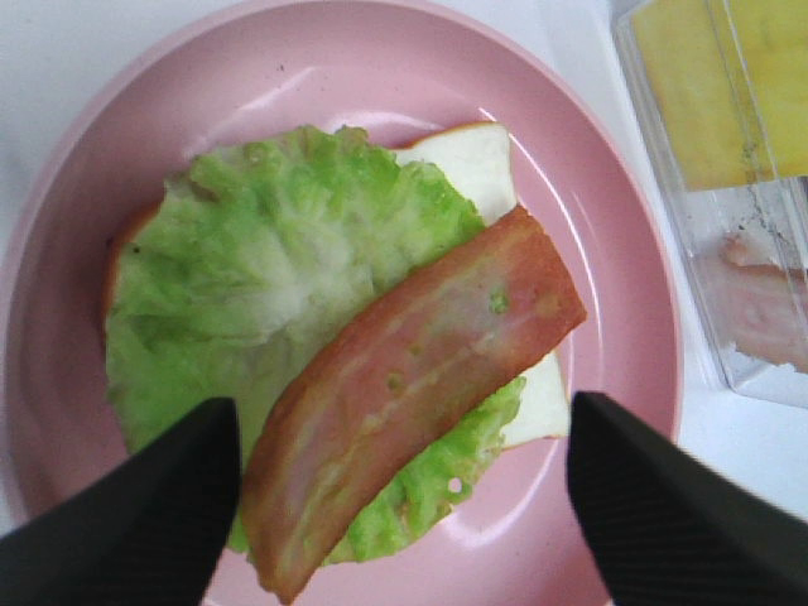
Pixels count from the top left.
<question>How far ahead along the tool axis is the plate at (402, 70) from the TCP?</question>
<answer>roughly 110mm</answer>
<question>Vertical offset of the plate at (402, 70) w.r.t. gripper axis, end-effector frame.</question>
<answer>up by 63mm</answer>
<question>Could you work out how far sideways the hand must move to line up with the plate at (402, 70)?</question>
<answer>right by 2mm</answer>
